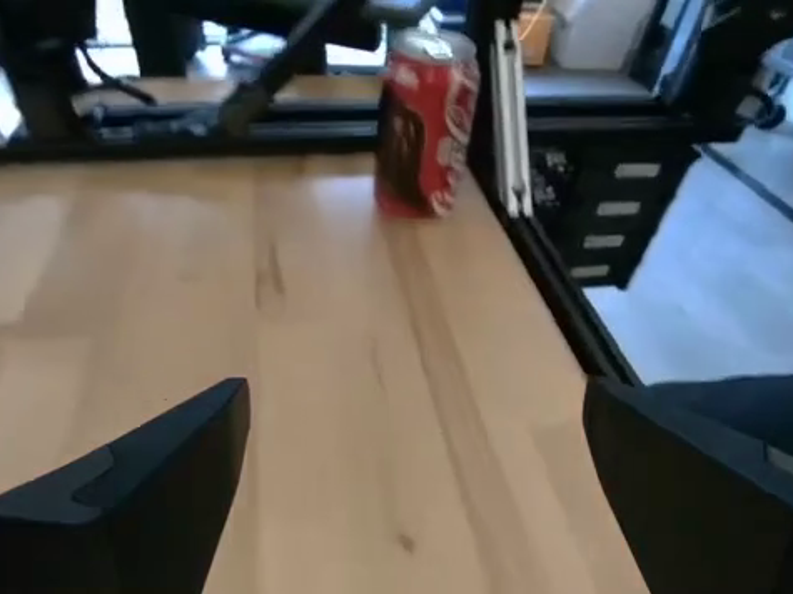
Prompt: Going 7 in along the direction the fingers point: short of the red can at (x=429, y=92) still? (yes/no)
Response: yes

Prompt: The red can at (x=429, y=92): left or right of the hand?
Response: right

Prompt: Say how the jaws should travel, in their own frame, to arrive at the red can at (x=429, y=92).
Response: 1.3 in right, then 2.6 in up, then 10.6 in forward

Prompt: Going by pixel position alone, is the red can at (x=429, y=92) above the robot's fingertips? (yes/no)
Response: yes

